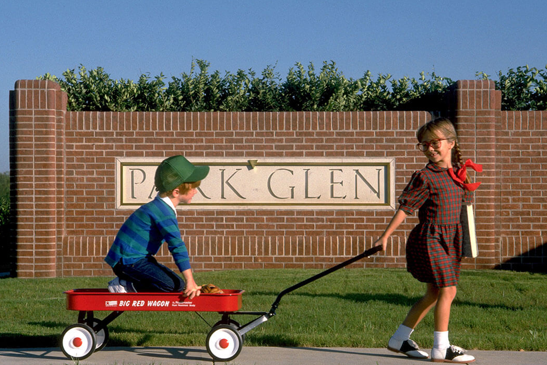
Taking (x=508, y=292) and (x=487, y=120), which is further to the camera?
(x=487, y=120)

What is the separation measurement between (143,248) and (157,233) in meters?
0.15

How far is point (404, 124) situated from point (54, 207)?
17.7 feet

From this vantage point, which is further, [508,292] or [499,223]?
[499,223]

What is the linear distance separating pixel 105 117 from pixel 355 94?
406 cm

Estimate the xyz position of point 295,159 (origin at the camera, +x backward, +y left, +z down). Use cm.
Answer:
(-1080, -33, -35)

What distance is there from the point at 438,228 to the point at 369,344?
1241 millimetres

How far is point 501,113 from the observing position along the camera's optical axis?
35.1 ft

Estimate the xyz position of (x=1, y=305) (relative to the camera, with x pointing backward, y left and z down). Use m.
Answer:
(-7.87, 3.00, 1.36)

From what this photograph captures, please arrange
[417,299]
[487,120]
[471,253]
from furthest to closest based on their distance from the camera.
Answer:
[487,120] > [417,299] > [471,253]

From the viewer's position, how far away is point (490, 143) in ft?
34.7

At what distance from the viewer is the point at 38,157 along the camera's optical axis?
10.6m

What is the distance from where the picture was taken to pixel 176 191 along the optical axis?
5228 millimetres

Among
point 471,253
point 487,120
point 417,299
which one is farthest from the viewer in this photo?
point 487,120

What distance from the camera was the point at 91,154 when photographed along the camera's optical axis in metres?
10.8

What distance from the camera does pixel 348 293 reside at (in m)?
8.40

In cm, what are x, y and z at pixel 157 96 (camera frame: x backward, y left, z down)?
(-1175, 191, -141)

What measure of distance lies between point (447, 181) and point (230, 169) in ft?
19.9

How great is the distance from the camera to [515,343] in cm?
562

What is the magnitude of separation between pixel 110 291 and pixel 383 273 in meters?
5.49

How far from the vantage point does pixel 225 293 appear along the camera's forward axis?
203 inches

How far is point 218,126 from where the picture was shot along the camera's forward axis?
35.5 feet

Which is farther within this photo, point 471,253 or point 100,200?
point 100,200
